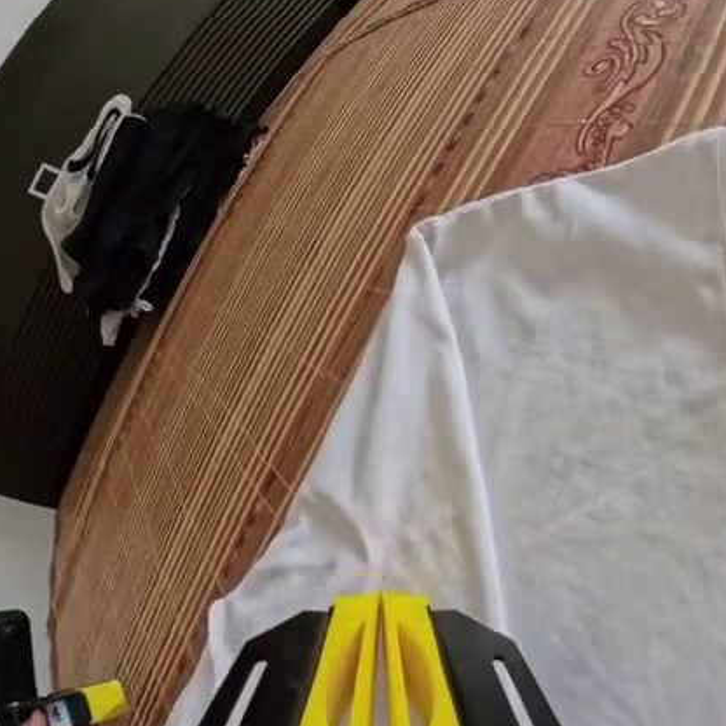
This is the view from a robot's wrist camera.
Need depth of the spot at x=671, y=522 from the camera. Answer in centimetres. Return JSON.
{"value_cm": 12.6}
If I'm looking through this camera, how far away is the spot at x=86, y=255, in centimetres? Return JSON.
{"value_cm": 68.5}
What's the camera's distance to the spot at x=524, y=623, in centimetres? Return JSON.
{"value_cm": 14.3}
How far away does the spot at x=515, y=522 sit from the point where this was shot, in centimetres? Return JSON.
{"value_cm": 16.5}
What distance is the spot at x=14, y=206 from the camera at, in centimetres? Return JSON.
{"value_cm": 93.0}
